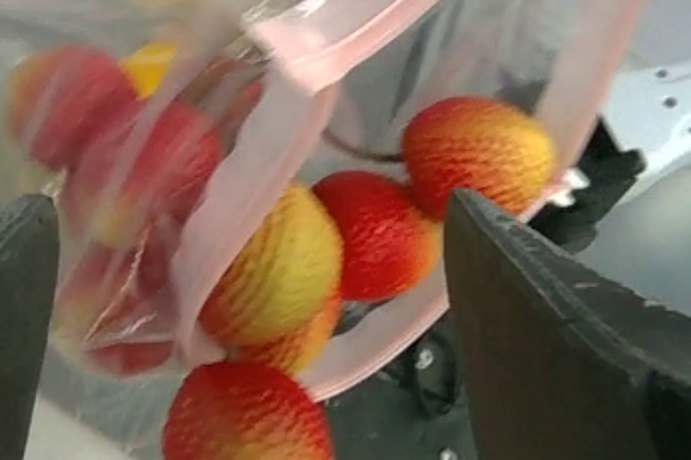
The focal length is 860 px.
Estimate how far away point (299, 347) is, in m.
0.189
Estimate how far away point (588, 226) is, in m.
0.441
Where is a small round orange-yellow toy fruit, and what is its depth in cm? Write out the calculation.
Pixel: (277, 285)
Opposite edges: (231, 347), (327, 217)
Size in pixels = sqrt((327 - 231)**2 + (347 - 217)**2) = 162 px
Actual size ~ 3.4 cm
Depth = focal length * actual size / size in pixels = 860 * 3.4 / 162 = 18.0 cm
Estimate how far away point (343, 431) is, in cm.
45.2
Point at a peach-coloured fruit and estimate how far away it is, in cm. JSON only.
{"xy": [247, 439], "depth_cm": 16.9}
